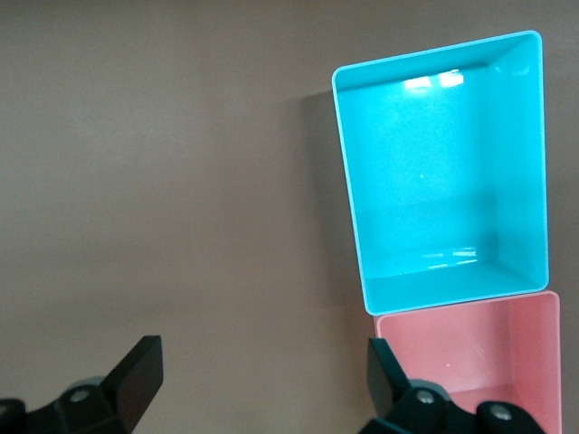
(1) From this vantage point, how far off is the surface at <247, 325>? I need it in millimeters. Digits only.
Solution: 588
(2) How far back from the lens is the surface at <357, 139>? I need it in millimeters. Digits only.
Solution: 522
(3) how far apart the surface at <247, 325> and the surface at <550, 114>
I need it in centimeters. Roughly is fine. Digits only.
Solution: 57
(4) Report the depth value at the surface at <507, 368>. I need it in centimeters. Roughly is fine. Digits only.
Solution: 59
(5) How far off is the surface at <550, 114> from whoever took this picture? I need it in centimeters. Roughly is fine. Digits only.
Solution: 51
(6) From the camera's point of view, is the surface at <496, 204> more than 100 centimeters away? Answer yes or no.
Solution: No
